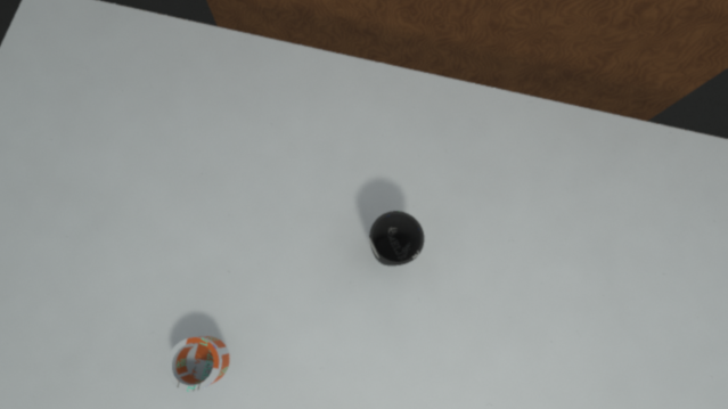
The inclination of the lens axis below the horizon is 73 deg.
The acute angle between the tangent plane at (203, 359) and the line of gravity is 90 deg.
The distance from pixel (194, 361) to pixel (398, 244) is 8 inches.
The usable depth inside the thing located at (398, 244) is 2 inches.
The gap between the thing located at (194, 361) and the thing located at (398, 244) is 6 inches.
